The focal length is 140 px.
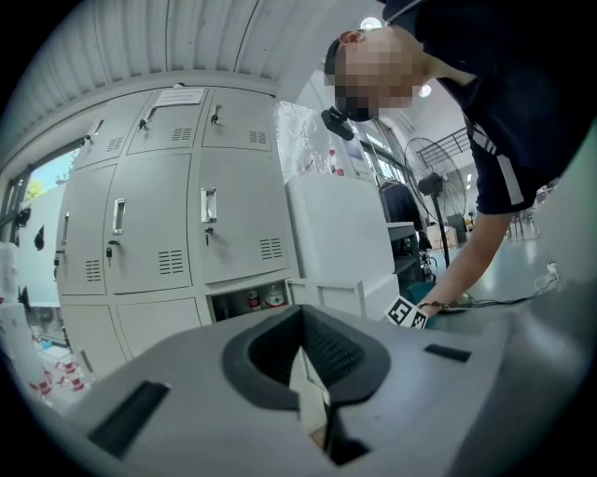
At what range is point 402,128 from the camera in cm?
379.5

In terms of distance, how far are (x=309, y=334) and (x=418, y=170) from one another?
5833 millimetres

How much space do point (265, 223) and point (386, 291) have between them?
598mm

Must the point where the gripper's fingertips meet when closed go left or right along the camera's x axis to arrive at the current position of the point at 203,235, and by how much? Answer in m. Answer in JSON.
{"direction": "left", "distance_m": 0.264}

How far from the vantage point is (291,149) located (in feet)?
2.084

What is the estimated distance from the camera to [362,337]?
2.38 inches

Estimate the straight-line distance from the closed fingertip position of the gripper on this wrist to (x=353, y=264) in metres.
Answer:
0.446

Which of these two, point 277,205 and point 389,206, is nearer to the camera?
point 277,205

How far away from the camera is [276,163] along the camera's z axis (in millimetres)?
495

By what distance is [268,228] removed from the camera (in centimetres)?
43.4

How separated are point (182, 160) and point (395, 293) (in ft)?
3.405

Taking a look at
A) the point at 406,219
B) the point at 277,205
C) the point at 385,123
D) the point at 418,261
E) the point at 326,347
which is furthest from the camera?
the point at 385,123

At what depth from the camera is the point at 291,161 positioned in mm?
618

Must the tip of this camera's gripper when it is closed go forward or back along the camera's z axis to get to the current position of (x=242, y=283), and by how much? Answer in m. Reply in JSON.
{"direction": "forward", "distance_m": 0.262}

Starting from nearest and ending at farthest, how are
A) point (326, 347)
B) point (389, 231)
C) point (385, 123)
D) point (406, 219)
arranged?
point (326, 347), point (389, 231), point (406, 219), point (385, 123)

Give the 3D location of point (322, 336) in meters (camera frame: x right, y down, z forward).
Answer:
(0.015, 0.065, 0.079)

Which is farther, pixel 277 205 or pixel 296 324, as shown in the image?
pixel 277 205

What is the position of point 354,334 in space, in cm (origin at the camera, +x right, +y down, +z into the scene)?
(2.9, 5.3, 6.4)

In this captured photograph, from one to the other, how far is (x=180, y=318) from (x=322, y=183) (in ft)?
2.018

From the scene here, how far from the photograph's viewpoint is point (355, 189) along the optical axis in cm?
59.9

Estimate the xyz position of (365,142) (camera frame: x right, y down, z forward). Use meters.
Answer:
(1.299, -1.876, 2.332)

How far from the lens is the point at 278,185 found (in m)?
0.480

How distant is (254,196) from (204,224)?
0.174 m

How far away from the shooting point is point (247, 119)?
0.472 metres

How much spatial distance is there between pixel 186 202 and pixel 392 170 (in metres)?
3.826

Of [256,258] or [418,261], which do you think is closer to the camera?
[256,258]

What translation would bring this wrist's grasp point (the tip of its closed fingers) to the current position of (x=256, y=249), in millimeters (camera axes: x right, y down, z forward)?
(-132, -17, 295)
